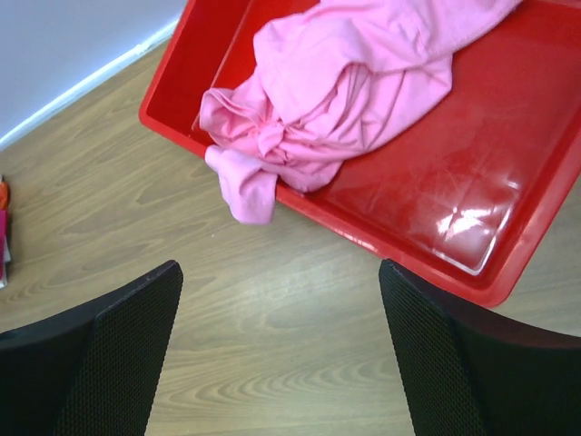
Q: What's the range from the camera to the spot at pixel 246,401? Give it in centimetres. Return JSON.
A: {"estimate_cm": 40.9}
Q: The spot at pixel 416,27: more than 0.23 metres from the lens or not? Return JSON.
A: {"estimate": true}
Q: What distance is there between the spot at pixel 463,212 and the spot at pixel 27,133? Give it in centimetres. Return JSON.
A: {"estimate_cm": 79.8}
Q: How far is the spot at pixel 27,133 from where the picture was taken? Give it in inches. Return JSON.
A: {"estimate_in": 27.6}
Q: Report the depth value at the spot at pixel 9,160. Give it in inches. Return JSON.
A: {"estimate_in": 28.3}
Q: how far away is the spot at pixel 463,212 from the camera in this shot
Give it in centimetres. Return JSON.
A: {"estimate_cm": 33.1}
